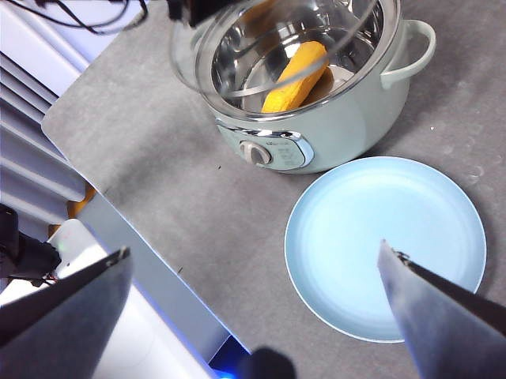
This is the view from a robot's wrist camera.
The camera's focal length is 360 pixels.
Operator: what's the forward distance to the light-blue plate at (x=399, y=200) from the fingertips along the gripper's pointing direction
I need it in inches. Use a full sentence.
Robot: Along the gripper's pointing direction, the light-blue plate at (x=399, y=200) lies ahead of the fingertips by 10.0 inches.
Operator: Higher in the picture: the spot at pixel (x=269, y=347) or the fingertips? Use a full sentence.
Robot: The fingertips are higher in the picture.
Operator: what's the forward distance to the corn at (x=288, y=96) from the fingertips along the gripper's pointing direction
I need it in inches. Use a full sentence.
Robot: Along the gripper's pointing direction, the corn at (x=288, y=96) lies ahead of the fingertips by 12.8 inches.
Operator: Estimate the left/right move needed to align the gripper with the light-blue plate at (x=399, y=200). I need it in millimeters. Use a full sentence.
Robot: The lateral move that lines the hand up with the light-blue plate at (x=399, y=200) is 159 millimeters right.
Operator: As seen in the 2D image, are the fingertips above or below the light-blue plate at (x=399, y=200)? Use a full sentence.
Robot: In the 2D image, the fingertips are below the light-blue plate at (x=399, y=200).
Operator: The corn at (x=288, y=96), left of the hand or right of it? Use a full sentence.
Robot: In this image, the corn at (x=288, y=96) sits on the gripper's right.
